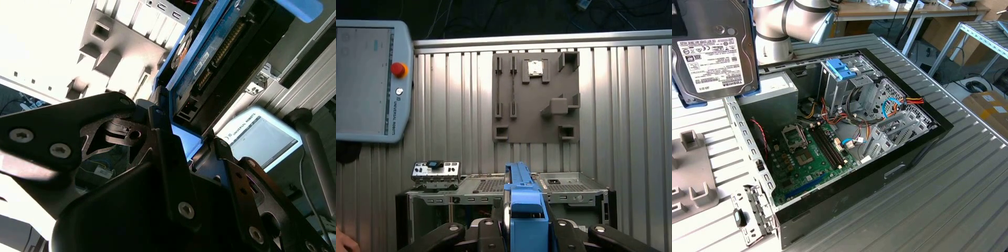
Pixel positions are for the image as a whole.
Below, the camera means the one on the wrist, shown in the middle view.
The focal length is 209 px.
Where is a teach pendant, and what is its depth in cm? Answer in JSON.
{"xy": [368, 78], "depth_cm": 50.1}
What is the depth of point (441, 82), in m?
0.522
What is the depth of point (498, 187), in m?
0.379
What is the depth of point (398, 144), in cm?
52.4
